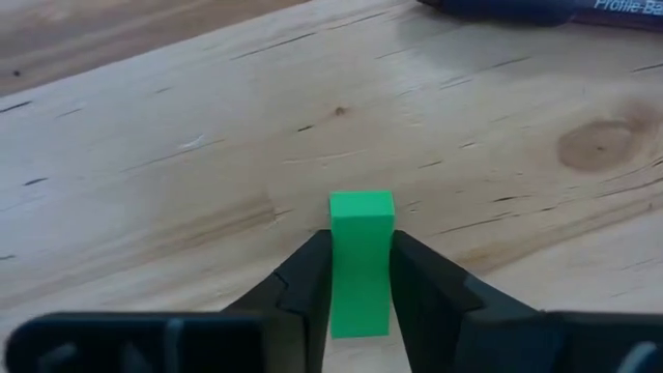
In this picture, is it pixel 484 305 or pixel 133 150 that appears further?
pixel 133 150

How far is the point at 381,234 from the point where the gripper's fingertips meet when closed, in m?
0.019

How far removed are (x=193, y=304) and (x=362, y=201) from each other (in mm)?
60

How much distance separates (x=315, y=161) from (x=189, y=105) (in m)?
0.035

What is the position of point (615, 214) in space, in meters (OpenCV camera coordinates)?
(0.084, 0.008, 0.099)

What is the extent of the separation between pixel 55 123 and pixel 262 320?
0.284 feet

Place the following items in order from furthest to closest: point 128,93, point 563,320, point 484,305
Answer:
point 128,93 → point 484,305 → point 563,320

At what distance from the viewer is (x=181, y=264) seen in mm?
97

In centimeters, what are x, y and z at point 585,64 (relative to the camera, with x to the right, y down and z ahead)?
(6.6, -3.3, 8.7)

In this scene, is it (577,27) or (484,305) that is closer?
(484,305)

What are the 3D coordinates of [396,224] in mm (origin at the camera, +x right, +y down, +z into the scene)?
(18, 10, 97)

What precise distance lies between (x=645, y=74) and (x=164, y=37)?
12.5 cm

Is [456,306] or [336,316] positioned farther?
[336,316]

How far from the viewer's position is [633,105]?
0.091 m

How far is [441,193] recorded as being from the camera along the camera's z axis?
9.5 centimetres

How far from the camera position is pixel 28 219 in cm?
9.1

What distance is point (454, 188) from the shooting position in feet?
0.311

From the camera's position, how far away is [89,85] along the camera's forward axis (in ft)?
0.271

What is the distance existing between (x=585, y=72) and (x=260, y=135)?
87 millimetres

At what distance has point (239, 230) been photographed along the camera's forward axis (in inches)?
3.74

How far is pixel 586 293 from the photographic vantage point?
104 millimetres

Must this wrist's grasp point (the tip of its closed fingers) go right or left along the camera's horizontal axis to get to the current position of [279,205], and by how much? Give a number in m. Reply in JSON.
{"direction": "left", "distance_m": 0.025}

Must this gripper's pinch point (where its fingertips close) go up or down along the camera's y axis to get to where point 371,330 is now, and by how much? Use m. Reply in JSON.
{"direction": "down", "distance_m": 0.023}

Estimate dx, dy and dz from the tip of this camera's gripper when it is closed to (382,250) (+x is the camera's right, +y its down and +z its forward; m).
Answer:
(0.003, -0.002, -0.017)

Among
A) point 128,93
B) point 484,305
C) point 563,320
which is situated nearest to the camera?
point 563,320

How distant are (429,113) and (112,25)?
81mm

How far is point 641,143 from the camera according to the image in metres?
0.094
